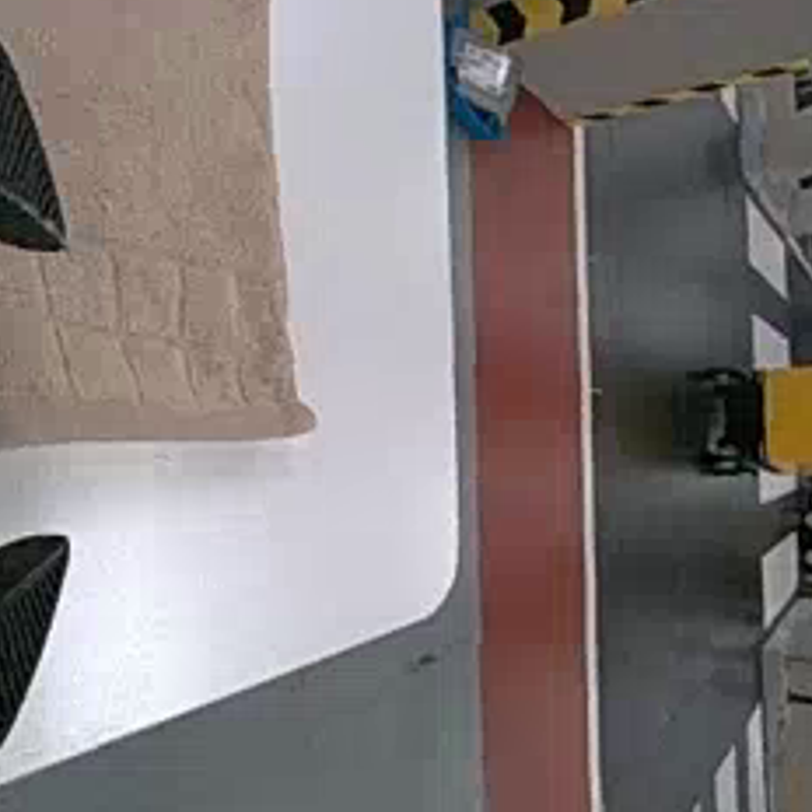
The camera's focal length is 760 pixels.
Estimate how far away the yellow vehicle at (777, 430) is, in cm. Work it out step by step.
True size ≈ 55.6 cm
Edges: (777, 369), (777, 470)
Size in pixels = 470 − 369 = 101 px
Depth = focal length × true size / size in pixels = 760 × 55.6 / 101 = 418.4 cm
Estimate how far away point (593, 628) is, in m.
2.952
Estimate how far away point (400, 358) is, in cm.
41.1
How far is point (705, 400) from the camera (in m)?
4.623
